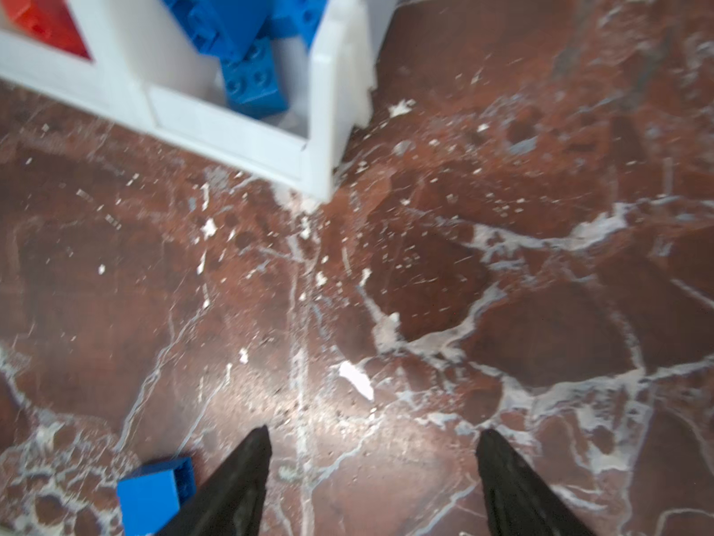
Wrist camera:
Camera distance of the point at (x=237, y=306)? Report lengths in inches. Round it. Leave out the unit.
8

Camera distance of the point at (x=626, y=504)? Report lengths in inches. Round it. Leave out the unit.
6

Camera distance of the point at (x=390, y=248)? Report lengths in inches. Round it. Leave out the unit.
7

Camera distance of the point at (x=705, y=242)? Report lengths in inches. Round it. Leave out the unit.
6

